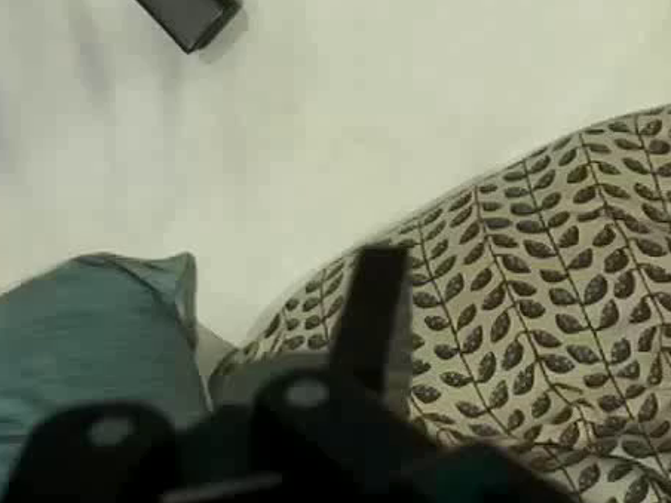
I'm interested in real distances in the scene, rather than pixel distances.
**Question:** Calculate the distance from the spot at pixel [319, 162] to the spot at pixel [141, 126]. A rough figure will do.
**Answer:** 14 centimeters

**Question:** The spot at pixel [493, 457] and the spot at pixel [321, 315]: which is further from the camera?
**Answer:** The spot at pixel [321, 315]

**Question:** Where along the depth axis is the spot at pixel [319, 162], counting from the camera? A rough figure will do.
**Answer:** 84 centimeters

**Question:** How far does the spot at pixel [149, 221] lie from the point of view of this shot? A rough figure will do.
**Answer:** 88 centimeters

